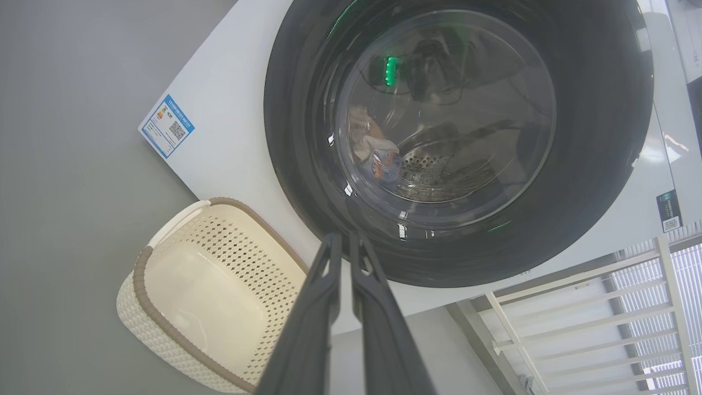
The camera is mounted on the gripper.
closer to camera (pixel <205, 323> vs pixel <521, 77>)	pixel <521, 77>
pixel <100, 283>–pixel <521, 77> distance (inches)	26
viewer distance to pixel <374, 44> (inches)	16
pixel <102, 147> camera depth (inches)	18
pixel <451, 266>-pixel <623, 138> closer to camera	pixel <623, 138>
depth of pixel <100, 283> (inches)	15
